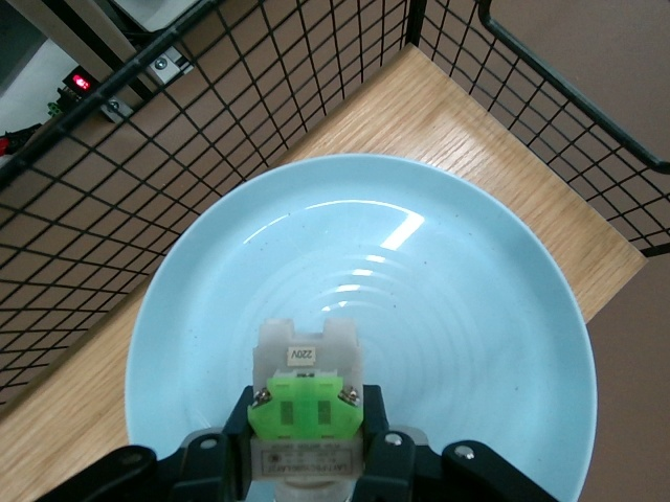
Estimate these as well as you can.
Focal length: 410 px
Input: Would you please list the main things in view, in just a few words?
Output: Plate, wooden board, wire mesh, green-and-white part, gripper
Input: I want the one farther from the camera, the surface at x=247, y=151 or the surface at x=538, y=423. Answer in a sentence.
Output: Of the surface at x=247, y=151 and the surface at x=538, y=423, the one farther from the camera is the surface at x=247, y=151.
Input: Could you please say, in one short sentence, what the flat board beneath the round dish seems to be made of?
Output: It seems to be made of light-coloured wood or a wood-grain material.
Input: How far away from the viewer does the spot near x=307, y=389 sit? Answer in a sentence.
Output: The distance between the lens and the spot near x=307, y=389 is 134 mm.
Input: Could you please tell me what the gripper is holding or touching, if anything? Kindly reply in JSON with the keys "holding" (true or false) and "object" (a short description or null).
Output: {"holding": true, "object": "white and bright green plastic part with screws"}
